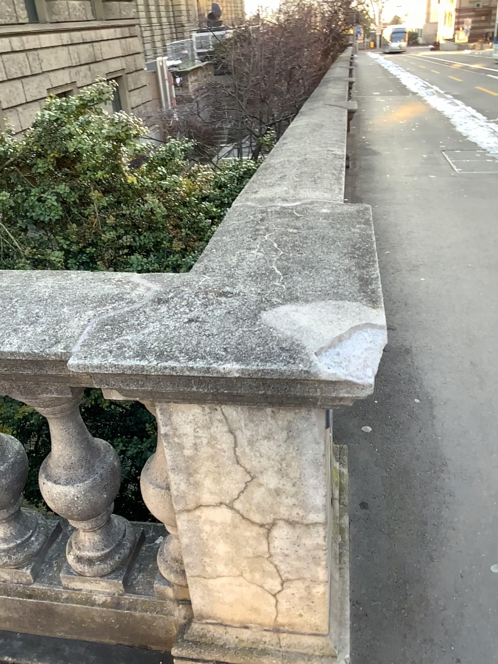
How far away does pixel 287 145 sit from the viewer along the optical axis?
8.57 feet

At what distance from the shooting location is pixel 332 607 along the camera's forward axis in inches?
56.1

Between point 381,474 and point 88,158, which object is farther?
point 88,158

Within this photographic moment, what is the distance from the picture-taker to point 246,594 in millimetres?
1354

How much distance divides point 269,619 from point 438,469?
103 centimetres

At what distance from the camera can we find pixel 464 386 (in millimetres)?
2617

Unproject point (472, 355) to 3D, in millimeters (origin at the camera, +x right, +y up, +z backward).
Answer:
(1167, -159, -2855)

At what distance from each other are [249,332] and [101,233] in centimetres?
197

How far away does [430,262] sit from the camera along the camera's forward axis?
13.4 feet

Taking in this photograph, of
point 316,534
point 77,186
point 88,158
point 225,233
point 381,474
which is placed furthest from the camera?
point 77,186

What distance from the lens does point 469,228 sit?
15.4ft

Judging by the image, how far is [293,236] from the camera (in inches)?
53.9

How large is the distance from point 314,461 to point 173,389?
1.10ft

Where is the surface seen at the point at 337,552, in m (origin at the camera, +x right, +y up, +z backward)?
(0.26, -0.65, -1.57)

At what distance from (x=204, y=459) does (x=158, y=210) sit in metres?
1.78

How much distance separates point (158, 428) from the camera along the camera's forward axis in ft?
3.80

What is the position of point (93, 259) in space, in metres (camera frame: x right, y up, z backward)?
(-0.77, 0.33, -2.73)

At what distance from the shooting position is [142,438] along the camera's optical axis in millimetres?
2230

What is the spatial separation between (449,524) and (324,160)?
1.43 metres

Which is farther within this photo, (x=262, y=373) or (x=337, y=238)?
(x=337, y=238)

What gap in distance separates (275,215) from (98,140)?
4.20 feet

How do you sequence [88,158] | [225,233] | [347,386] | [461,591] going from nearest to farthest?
[347,386] → [225,233] → [461,591] → [88,158]

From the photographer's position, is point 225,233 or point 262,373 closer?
point 262,373
